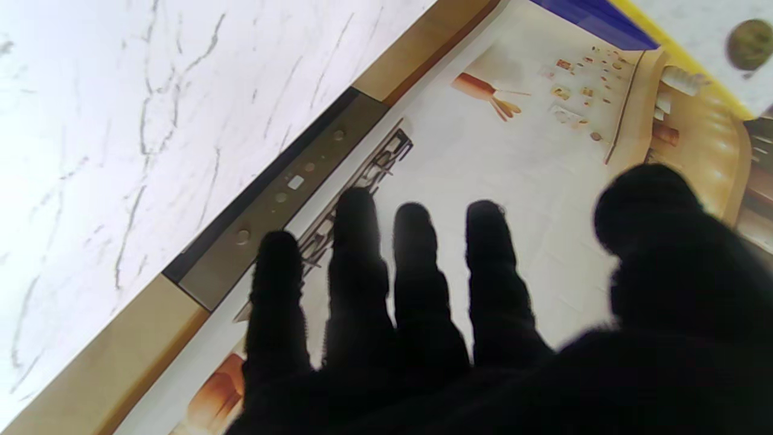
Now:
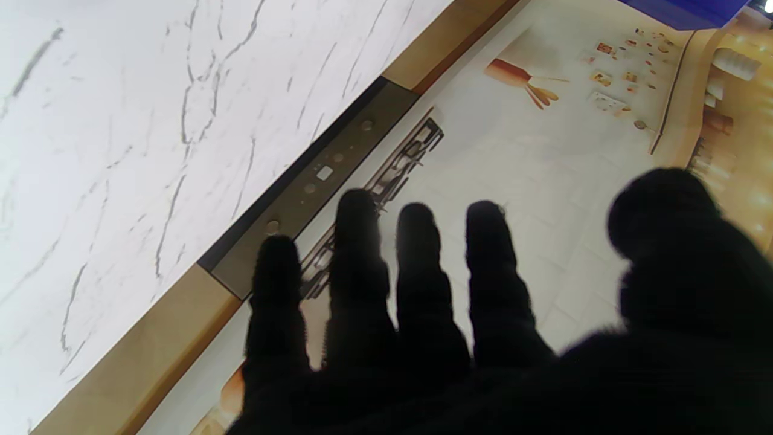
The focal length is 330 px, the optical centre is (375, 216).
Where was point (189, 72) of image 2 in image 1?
[148, 85]
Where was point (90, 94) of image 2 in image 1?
[41, 107]
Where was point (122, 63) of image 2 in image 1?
[76, 76]
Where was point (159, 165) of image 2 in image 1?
[116, 176]
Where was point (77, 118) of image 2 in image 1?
[28, 130]
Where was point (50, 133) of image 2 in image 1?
out of view
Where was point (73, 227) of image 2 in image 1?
[24, 239]
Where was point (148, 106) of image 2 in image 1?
[104, 118]
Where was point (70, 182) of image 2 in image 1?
[21, 194]
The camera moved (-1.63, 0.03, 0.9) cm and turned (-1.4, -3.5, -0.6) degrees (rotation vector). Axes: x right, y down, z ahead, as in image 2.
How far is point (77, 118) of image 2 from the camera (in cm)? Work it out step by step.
Match in image 1: (28, 130)
Lens distortion: too large to triangulate
Depth ≈ 18.5 cm
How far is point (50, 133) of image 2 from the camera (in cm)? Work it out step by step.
Match in image 1: out of view, so can't triangulate
Depth ≈ 17.7 cm
